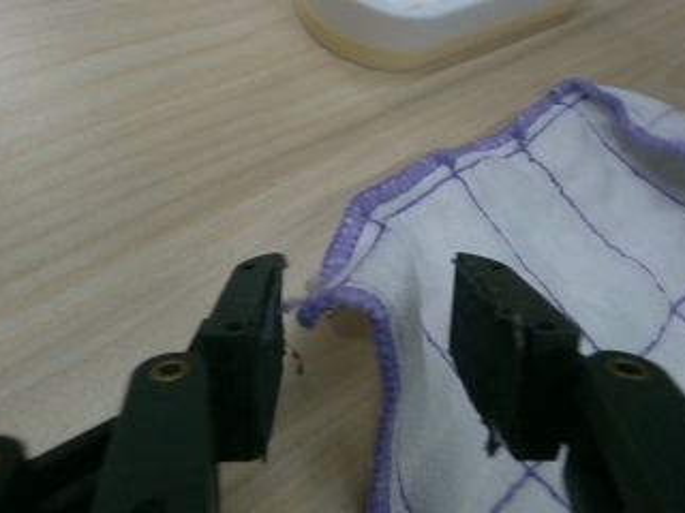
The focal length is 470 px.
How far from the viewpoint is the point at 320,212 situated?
0.15 metres

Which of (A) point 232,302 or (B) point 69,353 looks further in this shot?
(B) point 69,353

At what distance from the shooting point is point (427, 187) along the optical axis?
16.2cm

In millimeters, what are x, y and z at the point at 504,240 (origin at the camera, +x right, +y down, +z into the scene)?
(55, -5, 159)

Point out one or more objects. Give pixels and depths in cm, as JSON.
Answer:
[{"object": "cloth", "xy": [572, 234], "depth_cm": 16.8}]

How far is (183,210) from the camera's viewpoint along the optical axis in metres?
0.14

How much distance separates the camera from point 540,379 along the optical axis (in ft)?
0.23

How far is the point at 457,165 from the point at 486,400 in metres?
0.10

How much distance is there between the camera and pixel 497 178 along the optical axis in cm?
17.0

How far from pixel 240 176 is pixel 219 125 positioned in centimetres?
2.2

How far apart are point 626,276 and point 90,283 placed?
172mm

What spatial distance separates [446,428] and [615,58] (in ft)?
0.69

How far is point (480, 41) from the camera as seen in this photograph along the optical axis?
208 millimetres

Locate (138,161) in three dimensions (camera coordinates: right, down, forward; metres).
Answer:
(-0.064, -0.030, 0.142)

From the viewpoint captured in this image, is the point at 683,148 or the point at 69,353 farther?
the point at 683,148

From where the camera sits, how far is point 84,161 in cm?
13.8

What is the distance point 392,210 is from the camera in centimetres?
15.1

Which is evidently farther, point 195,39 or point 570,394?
point 195,39
